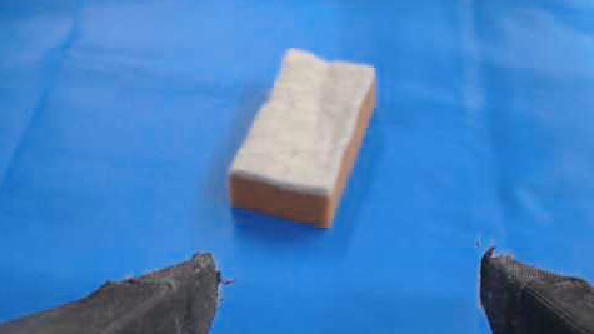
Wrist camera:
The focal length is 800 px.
the sponge seen at (x=305, y=134) broader than 9.9 cm
(Y/N)
=> N
